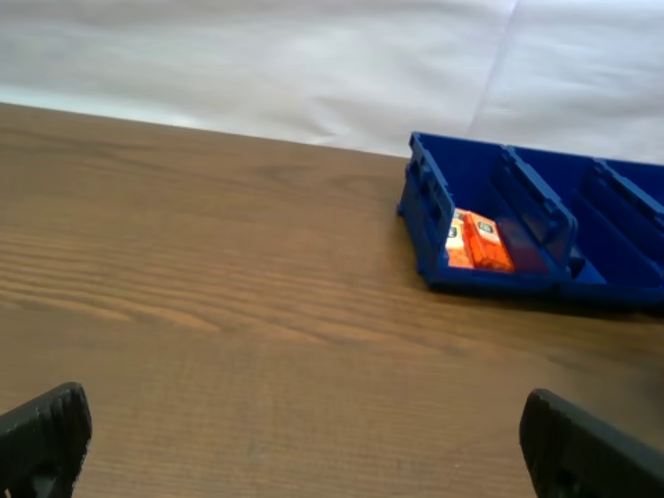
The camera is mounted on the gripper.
From the viewpoint of this photo, point (454, 453) is 0.268 m away.
From the lens, point (132, 29) is about 0.513 m away.
Point (85, 174) sits deeper in the scene than point (433, 466), by 0.183 m.
